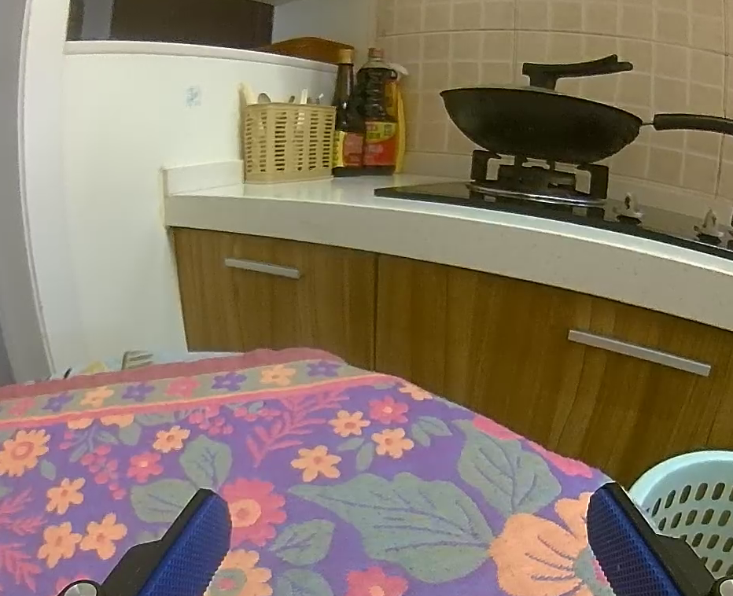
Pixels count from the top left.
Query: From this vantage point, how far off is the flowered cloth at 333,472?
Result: The depth is 26.6 cm.
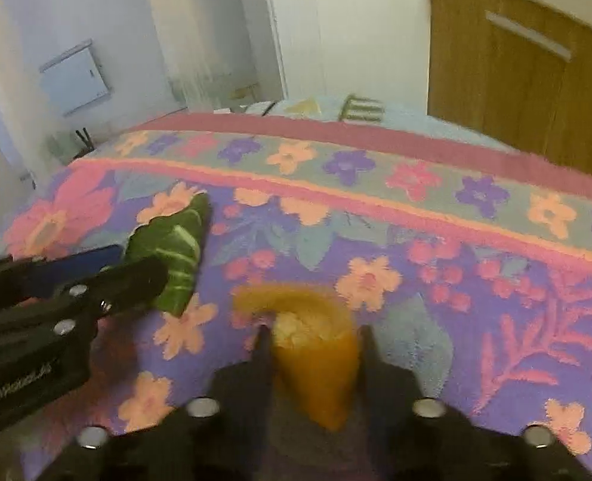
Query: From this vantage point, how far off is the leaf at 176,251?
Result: The depth is 16.6 cm.
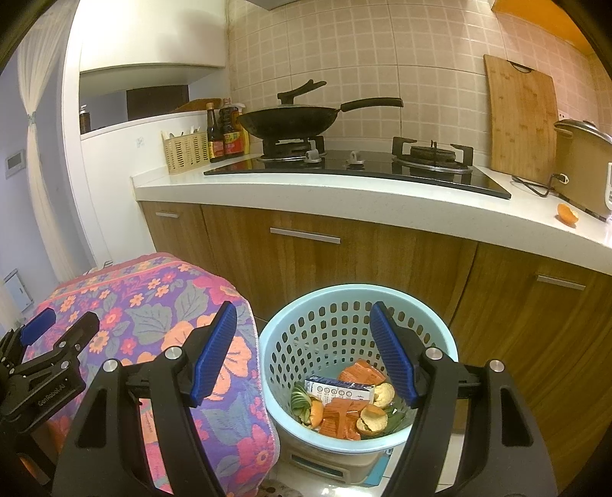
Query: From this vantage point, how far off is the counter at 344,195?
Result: The depth is 34.9 cm.
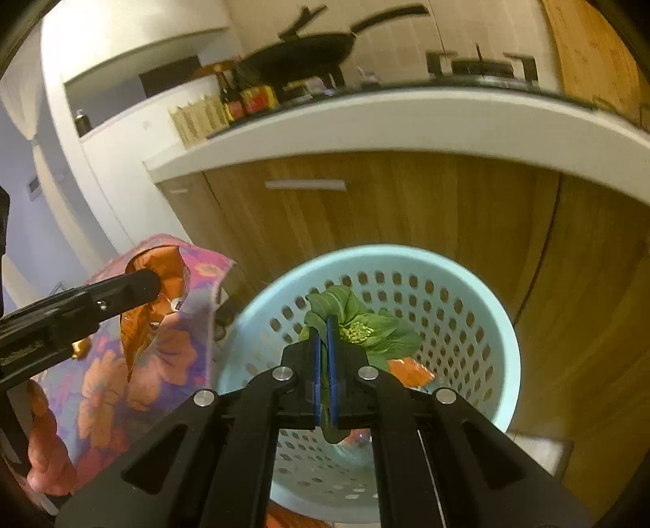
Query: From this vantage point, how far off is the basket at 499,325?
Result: The depth is 16.6 cm.
